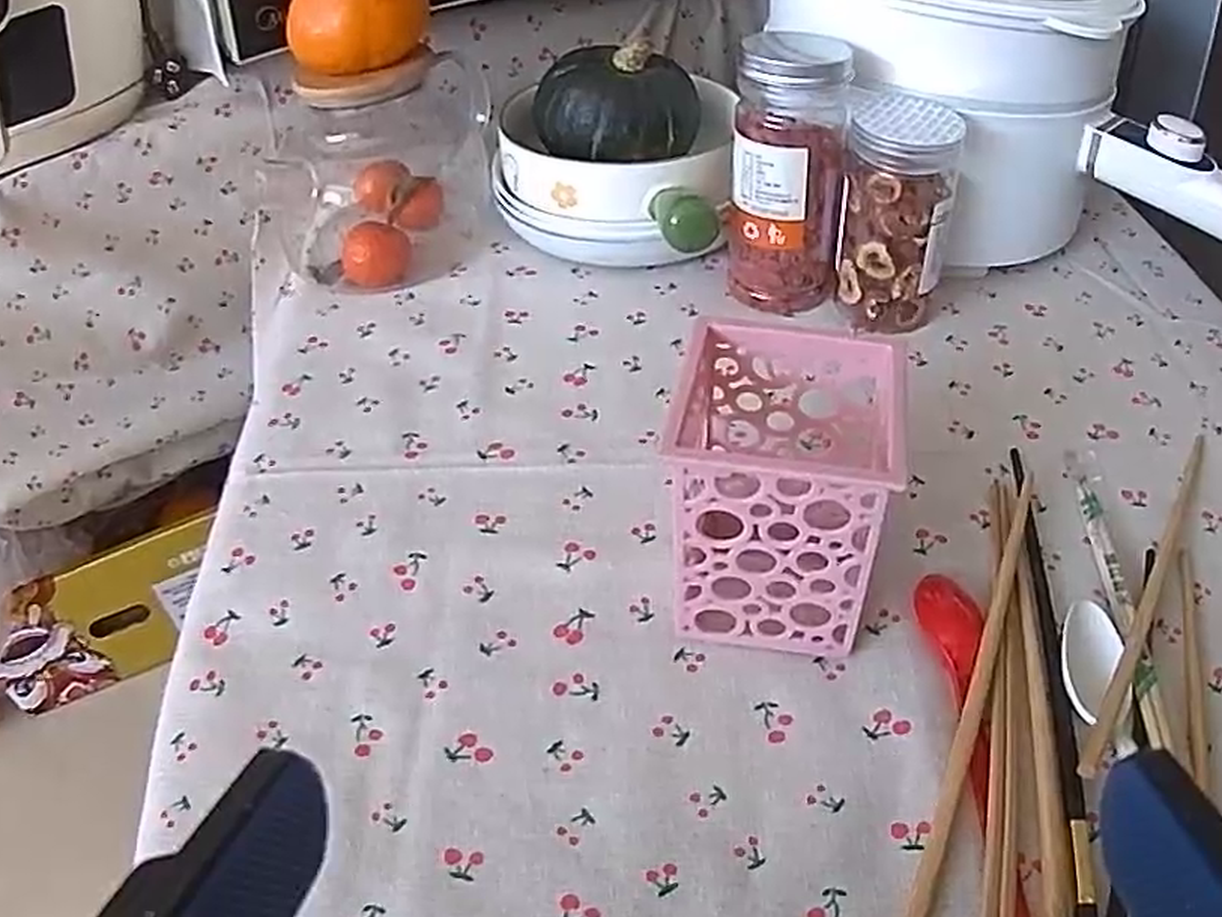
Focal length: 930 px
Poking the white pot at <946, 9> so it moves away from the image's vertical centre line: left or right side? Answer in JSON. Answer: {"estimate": "left"}
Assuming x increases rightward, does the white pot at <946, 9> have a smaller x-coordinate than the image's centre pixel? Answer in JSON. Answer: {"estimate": "no"}
